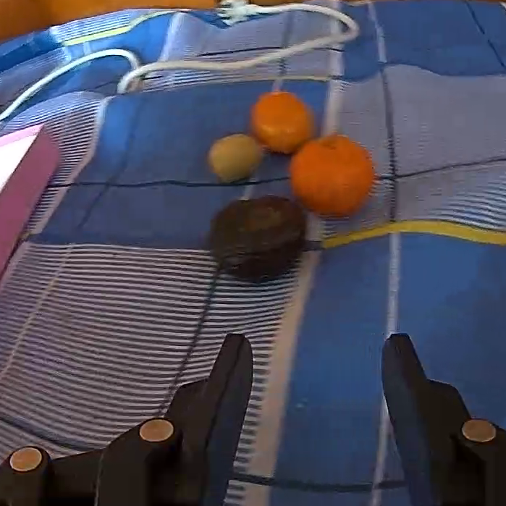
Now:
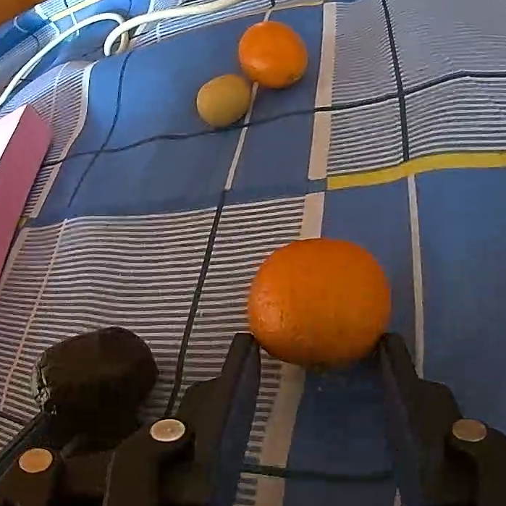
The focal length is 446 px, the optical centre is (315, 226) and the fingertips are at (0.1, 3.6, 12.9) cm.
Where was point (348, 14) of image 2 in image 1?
[351, 92]
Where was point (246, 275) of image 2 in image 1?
[245, 315]
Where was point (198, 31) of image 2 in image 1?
[211, 86]
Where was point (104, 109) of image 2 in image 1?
[116, 144]
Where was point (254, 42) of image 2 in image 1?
[267, 108]
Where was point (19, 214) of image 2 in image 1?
[22, 228]
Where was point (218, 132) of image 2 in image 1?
[225, 186]
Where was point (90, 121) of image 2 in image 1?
[101, 154]
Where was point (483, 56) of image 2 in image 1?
[468, 144]
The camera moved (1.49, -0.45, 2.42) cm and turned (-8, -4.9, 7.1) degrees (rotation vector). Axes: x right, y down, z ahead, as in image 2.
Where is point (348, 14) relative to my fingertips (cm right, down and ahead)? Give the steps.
Same point in image 1: (351, 92)
Lens distortion: too large to triangulate
Depth by eye ≈ 24.4 cm
Right of the camera ≈ 1.9 cm
Down from the camera ≈ -12.6 cm
From the fingertips = (right, down, depth) − fingertips = (1.9, -12.6, 24.4) − (0.1, 3.6, 12.9) = (1.8, -16.2, 11.5) cm
Is that point where the fingertips would close? no
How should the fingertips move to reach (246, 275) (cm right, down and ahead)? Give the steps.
Same point in image 1: (245, 315)
Lens distortion: small
With the camera's turn undone = (245, 315) rotated by (8, 4.9, -7.1) degrees = (292, 257)
Disparity in x = 292 − 246 = 46 px
Pixels from centre = 292 − 315 = -23 px
Depth = (focal length × move right − pixels from centre × move ahead) ÷ disparity = (446 × 1.49 − (-23) × 2.42) ÷ 46 = (664.54 − (-55.66)) ÷ 46 = 720.2 ÷ 46 = 15.7 cm
Right of the camera = (x − centre x) × depth ÷ focal length = (246 − 315) × 15.7 ÷ 446 = -2.4 cm
Down from the camera = (y − centre y) × depth ÷ focal length = (275 − 226) × 15.7 ÷ 446 = 1.7 cm
From the fingertips = (right, down, depth) − fingertips = (-2.4, 1.7, 15.7) − (0.1, 3.6, 12.9) = (-2.5, -1.9, 2.8) cm
Is that point where the fingertips would close? no
